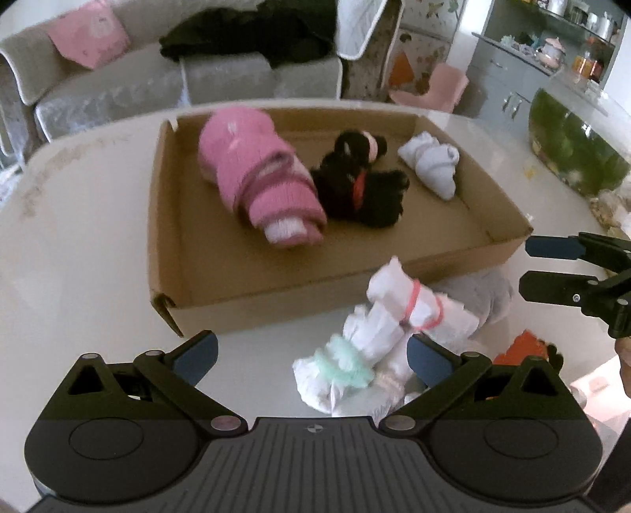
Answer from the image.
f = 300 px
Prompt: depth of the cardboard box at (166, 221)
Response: 0.186 m

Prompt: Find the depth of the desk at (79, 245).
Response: 0.205 m

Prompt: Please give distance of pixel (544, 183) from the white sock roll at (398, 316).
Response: 0.526 m

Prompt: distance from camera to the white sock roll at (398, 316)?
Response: 0.159 m

